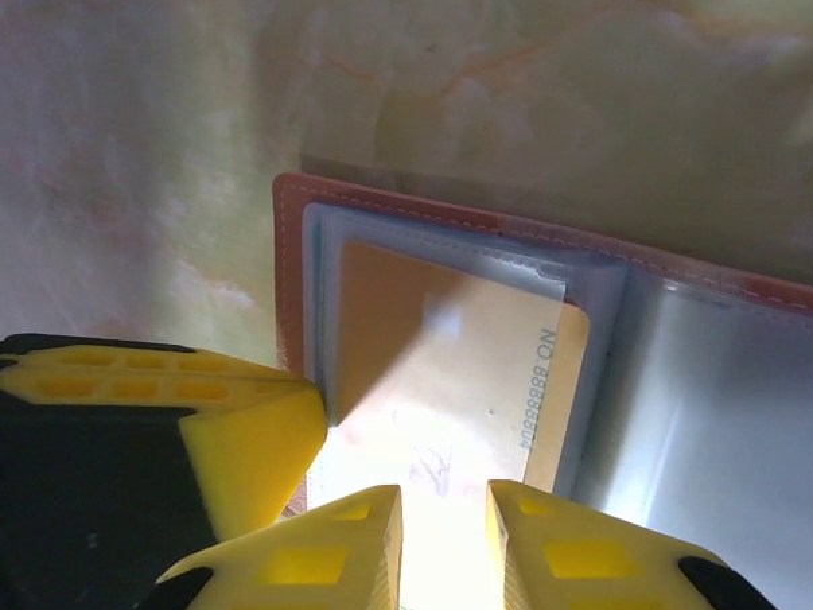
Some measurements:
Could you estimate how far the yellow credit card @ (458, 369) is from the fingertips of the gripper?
2.6 centimeters

